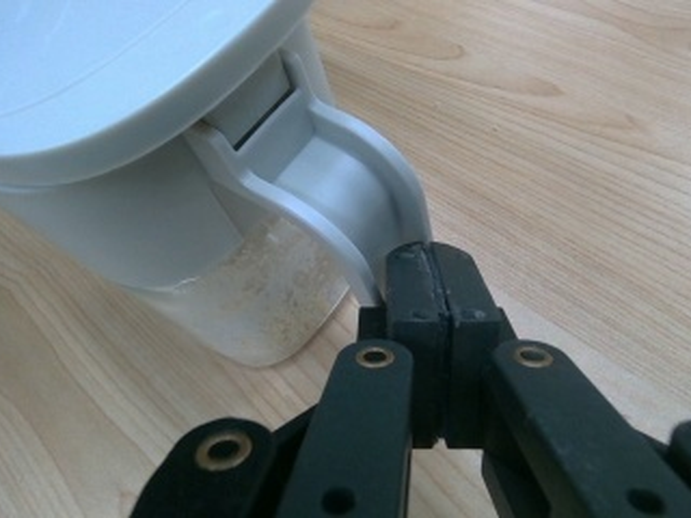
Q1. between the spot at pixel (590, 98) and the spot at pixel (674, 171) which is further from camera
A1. The spot at pixel (590, 98)

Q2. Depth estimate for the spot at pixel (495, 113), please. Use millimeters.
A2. 198 mm

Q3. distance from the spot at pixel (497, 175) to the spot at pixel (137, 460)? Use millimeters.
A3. 164 mm

